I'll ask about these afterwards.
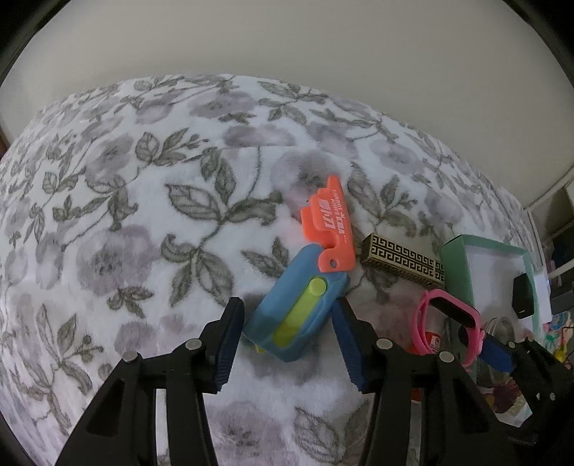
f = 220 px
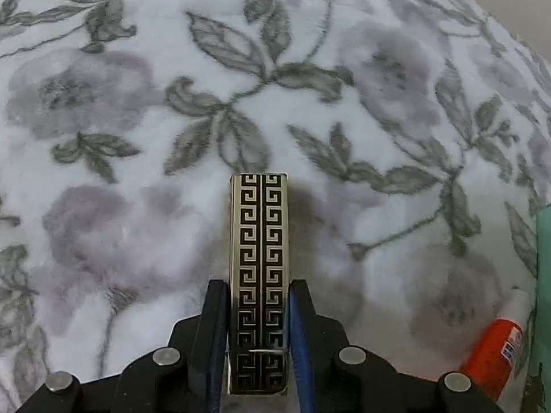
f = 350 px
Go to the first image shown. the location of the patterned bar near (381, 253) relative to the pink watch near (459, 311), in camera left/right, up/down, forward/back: 5.2 centimeters to the left, 4.0 centimeters up and 3.3 centimeters forward
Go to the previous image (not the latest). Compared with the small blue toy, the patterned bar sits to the right in the photo.
